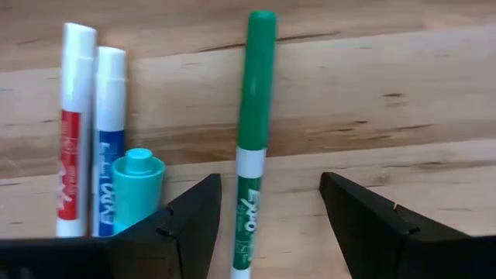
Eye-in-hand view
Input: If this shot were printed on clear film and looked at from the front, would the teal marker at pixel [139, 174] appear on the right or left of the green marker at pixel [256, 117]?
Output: Left
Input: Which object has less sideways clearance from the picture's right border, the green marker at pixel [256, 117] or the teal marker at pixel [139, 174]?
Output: The green marker
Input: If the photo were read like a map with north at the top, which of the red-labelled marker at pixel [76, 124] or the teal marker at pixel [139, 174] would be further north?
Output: The red-labelled marker
